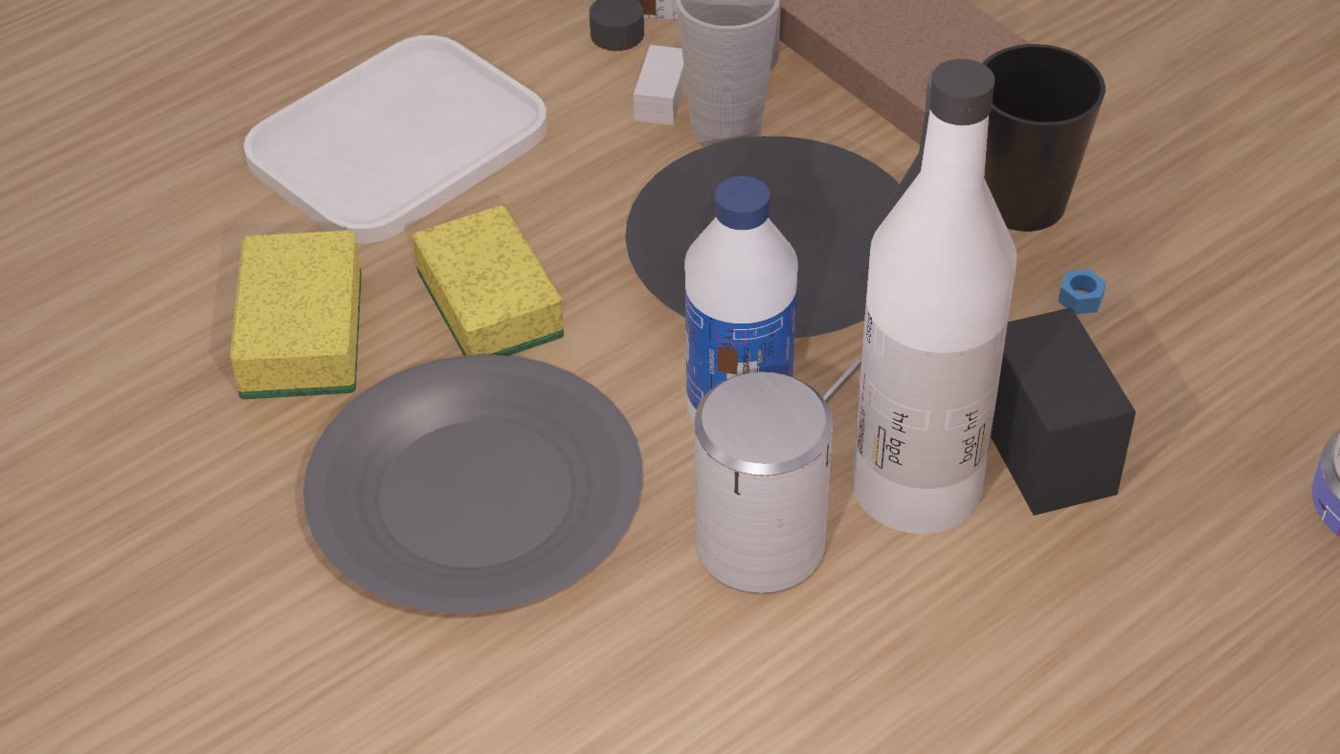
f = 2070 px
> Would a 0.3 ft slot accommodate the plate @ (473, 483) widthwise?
nope
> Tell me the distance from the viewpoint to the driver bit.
4.2 ft
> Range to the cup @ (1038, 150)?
4.3 ft
